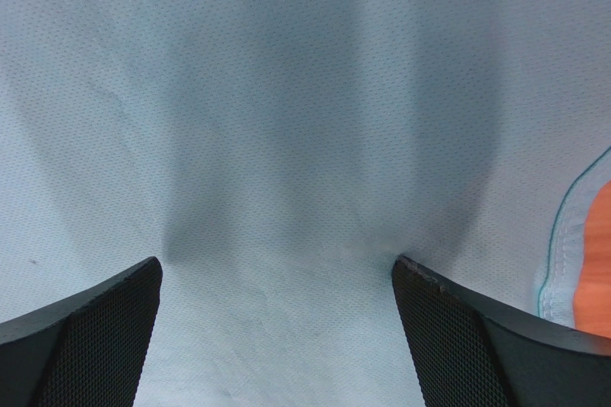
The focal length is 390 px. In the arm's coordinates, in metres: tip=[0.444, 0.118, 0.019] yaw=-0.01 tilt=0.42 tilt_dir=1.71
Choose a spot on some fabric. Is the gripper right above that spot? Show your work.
Fabric: pixel (262, 162)
Going straight down, the gripper lands at: (280, 254)
Gap right in the image ≈ -0.005 m
Gap up in the image ≈ 0.038 m
Image right, in the arm's axes = (cos(yaw), sin(yaw)) = (cos(-0.01), sin(-0.01)) = (1.000, -0.010)
Image up, in the arm's axes = (-sin(yaw), cos(yaw)) = (0.010, 1.000)
Move = gap right · image right + gap up · image up = -0.005 · (1.000, -0.010) + 0.038 · (0.010, 1.000) = (-0.005, 0.038) m
Goal = tip + move = (0.444, 0.118) + (-0.005, 0.038) = (0.439, 0.156) m
Distance to move = √((-0.005)² + 0.038²) = 0.038 m
Lined up (within 0.02 m)? 0.038 ≥ 0.02, so no
